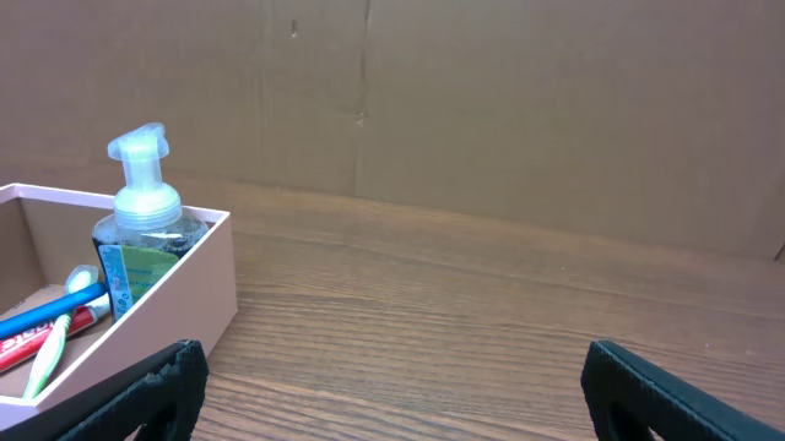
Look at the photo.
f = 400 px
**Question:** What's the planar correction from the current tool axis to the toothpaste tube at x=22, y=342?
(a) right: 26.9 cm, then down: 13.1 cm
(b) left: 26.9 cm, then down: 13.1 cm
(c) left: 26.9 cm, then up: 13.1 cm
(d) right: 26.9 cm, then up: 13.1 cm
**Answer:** (b)

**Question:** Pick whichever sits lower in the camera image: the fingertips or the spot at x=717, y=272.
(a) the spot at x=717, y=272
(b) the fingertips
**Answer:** (b)

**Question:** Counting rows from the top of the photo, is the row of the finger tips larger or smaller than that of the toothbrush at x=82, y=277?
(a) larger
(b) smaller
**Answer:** (a)

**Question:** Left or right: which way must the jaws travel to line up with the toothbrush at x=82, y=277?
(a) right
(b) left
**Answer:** (b)

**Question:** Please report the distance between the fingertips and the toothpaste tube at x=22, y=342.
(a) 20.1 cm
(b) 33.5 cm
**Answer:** (b)

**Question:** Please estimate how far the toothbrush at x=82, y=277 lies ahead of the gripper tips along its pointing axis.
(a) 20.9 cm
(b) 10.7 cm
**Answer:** (a)

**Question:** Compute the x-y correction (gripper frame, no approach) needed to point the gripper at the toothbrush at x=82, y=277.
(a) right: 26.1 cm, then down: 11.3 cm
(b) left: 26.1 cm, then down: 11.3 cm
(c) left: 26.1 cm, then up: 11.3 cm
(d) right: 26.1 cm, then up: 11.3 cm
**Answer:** (b)

